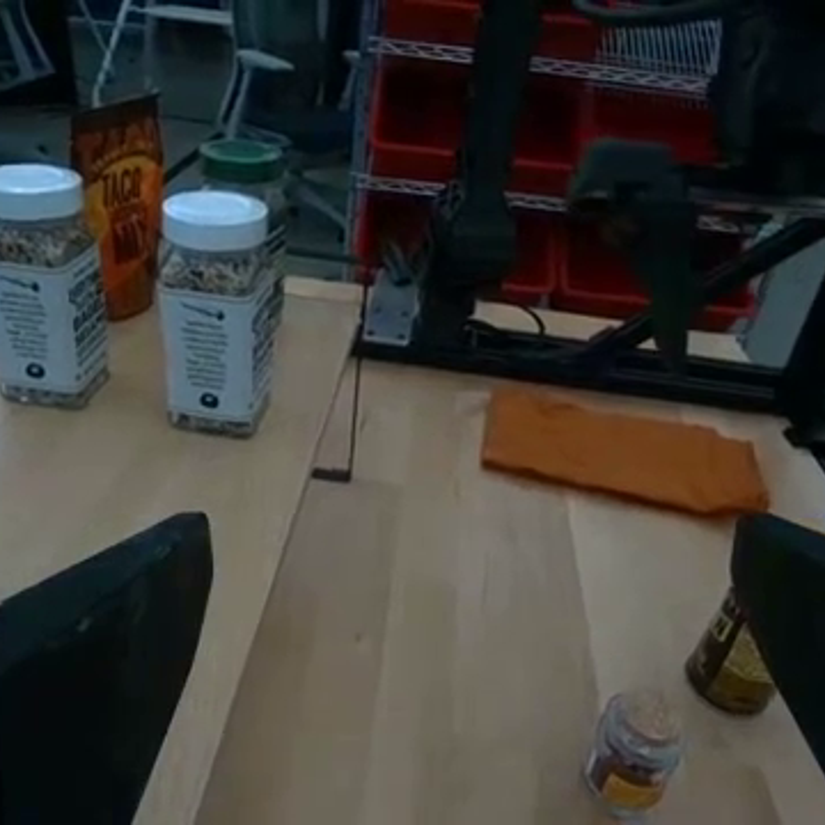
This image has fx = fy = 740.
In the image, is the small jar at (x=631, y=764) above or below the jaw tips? Below
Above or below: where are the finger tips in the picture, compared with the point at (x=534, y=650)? Above
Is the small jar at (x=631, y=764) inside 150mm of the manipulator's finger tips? No
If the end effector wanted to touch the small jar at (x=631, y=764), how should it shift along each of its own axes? Right by 96mm, down by 224mm, forward by 183mm
